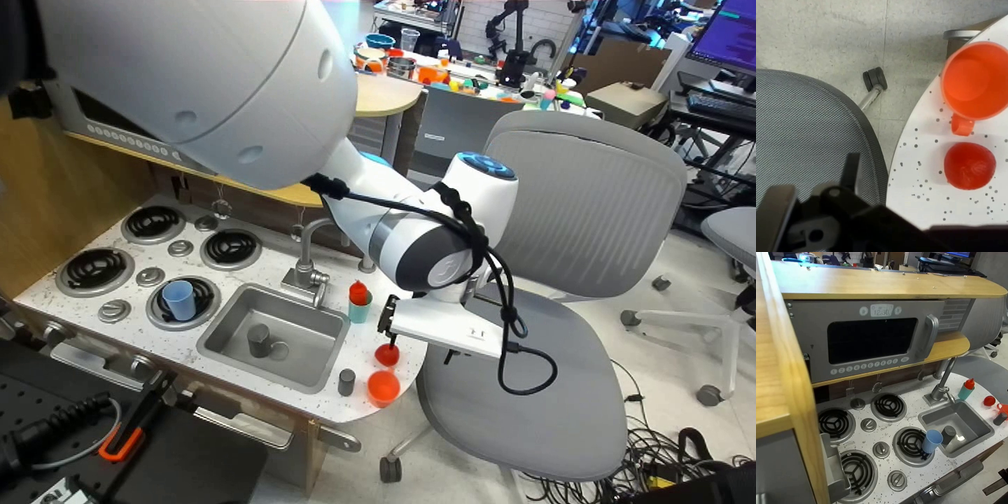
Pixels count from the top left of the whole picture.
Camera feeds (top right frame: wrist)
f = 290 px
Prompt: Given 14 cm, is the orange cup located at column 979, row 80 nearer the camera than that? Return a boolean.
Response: false

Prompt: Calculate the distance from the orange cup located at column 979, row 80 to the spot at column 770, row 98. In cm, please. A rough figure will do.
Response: 25 cm

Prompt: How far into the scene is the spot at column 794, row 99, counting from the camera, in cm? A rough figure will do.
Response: 36 cm

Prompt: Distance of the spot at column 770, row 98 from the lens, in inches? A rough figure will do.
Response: 14 in

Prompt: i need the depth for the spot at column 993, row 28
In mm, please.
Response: 242 mm

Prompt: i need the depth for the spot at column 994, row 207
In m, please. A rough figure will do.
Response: 0.28 m

